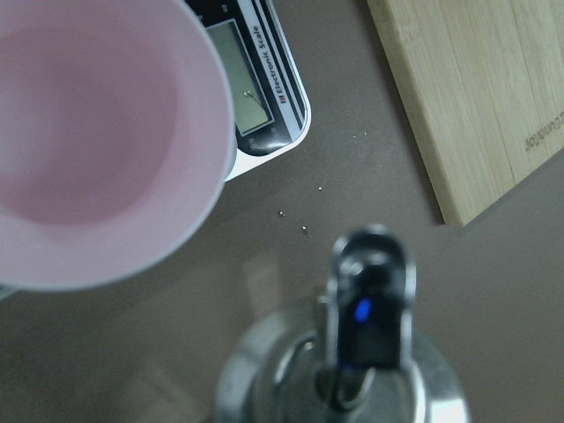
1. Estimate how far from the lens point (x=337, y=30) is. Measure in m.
Seen from the camera, point (x=337, y=30) lies at a depth of 0.254 m.
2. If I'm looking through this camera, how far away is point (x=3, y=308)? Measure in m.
Looking through the camera, point (x=3, y=308) is about 0.193 m away.
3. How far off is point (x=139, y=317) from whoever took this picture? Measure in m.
The camera sees point (x=139, y=317) at a depth of 0.222 m.
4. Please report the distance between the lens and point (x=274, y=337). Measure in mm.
From where the picture was taken, point (x=274, y=337) is about 206 mm away.
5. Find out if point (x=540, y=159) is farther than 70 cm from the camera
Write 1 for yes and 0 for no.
0
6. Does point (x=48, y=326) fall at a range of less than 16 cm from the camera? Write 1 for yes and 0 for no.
0
